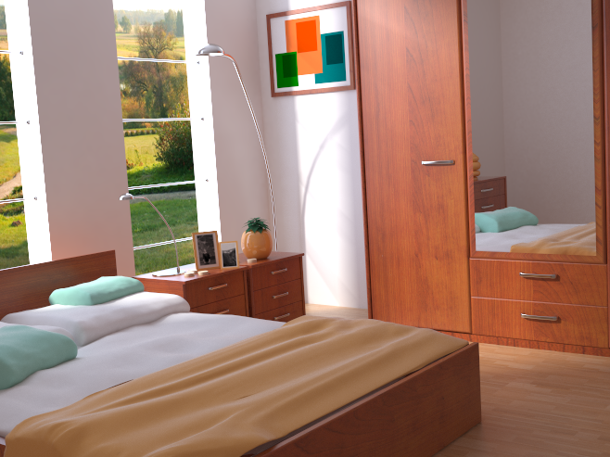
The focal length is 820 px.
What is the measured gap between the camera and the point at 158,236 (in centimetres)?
683

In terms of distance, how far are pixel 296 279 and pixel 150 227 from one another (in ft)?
8.38

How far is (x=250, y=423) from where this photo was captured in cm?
215

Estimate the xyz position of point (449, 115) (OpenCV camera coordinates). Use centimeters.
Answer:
(71, -56, 401)

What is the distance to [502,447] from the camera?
8.91ft

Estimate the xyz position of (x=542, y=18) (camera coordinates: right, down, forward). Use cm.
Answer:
(107, -95, 366)

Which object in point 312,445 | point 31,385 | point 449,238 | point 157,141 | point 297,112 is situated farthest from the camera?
point 157,141

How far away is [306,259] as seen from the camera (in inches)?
208

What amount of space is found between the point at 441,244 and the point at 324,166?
1.22 m

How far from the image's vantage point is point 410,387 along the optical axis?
2557mm

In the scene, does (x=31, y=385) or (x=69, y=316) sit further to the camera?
(x=69, y=316)

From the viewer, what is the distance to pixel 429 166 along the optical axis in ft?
13.5

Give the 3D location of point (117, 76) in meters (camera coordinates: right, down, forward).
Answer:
(-0.99, -0.81, 4.42)

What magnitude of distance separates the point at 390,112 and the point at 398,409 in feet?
6.79

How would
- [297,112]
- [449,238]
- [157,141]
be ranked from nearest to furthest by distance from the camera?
[449,238], [297,112], [157,141]

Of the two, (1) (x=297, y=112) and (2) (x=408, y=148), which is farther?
(1) (x=297, y=112)

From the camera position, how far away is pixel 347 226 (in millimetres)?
5044

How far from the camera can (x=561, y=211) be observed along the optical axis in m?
3.71

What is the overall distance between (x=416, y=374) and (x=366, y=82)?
6.83 feet

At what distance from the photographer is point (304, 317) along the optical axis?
3335mm

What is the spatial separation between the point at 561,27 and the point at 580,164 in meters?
0.62

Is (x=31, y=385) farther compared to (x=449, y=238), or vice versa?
(x=449, y=238)

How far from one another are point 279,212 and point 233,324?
78.6 inches
